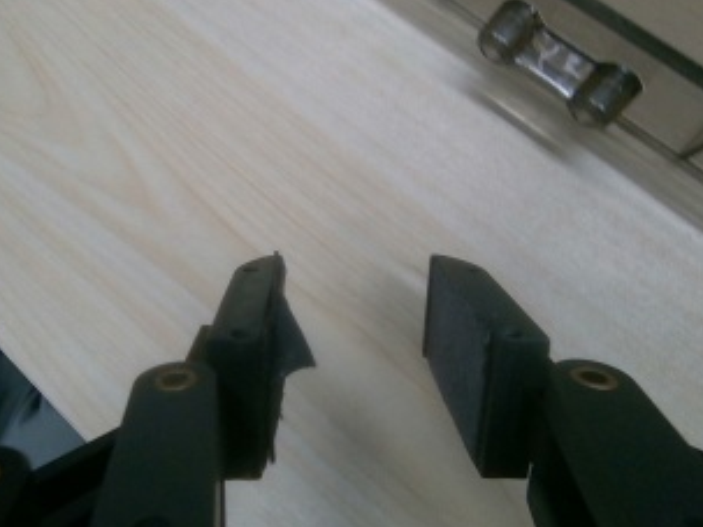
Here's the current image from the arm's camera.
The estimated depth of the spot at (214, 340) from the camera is 72 mm.
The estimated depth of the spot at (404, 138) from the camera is 134 mm.
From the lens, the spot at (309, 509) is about 131 mm away.
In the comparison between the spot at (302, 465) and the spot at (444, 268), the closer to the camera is the spot at (444, 268).
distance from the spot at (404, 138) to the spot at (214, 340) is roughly 83 mm
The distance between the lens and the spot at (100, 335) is 140 mm.
